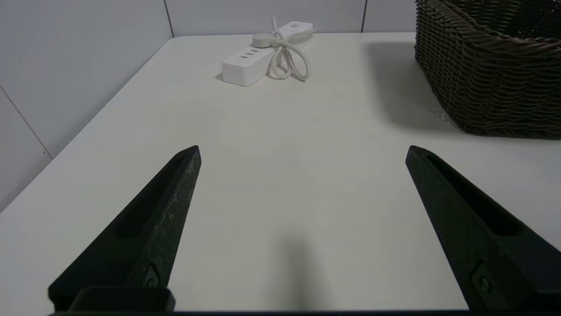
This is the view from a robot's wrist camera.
Operator: What's the camera's distance to the long white rectangular power strip at pixel (267, 61)?
Robot: about 432 mm
Operator: Check the photo: how much farther is the spot at (313, 14) than the spot at (478, 68)?
Robot: about 334 mm
Operator: In this photo, does the dark brown woven wicker basket at pixel (491, 75) lie less than 500 mm from the point the shot was taken from? (yes/no)
Robot: yes
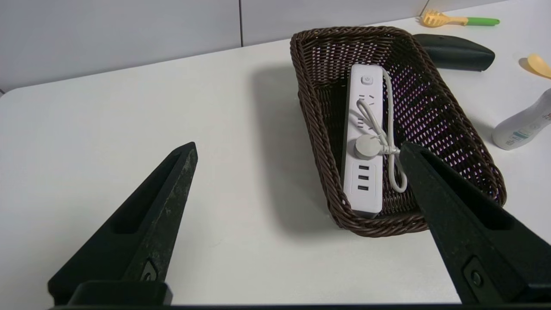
Operator: What's the camera's distance to the basket at pixel (314, 120)?
Robot: about 322 mm
Operator: Check the photo: how much farther is the spot at (227, 97) than the strip at pixel (366, 142)?
Robot: about 118 mm
Operator: In this photo, does the spot at (84, 99) lie less than 880 mm from the point the shot was taken from? (yes/no)
Robot: yes
